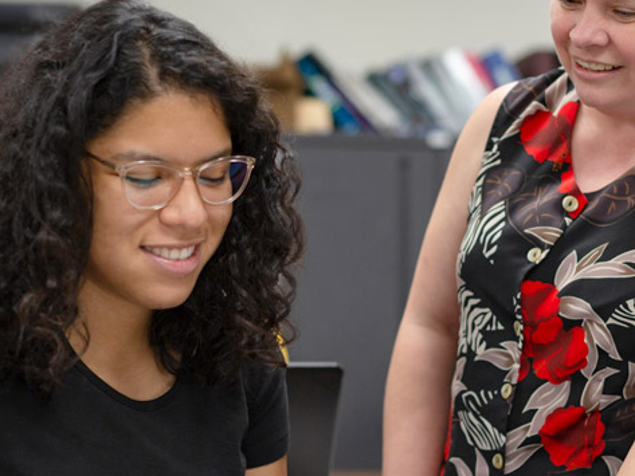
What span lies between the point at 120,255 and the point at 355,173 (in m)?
2.21

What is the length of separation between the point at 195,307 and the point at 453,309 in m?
0.36

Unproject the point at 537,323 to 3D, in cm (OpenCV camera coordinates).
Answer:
(25, 10, 136)

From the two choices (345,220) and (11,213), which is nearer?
(11,213)

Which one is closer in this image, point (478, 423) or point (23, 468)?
point (23, 468)

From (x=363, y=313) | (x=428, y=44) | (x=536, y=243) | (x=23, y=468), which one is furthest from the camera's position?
(x=428, y=44)

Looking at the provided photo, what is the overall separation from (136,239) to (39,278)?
0.10m

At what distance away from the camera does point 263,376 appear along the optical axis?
4.55ft

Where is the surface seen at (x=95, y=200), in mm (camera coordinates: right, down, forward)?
(-216, -36, 1218)

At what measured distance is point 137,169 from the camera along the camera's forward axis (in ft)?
3.94

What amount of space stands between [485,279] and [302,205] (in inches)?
77.7

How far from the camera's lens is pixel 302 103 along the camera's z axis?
3.52 metres

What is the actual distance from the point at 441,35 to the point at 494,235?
290 cm

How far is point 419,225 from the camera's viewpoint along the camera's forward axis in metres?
3.43

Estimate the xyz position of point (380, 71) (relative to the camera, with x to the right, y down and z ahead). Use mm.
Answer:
(193, -508, 3764)

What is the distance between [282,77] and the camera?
342cm

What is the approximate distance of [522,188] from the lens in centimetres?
145

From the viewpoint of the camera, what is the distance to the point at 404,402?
1.51m

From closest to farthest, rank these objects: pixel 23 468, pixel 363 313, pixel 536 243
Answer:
pixel 23 468 < pixel 536 243 < pixel 363 313

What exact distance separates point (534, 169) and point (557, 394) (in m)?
0.29

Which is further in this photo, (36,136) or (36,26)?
(36,26)

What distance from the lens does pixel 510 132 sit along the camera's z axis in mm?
1512

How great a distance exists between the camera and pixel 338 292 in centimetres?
337
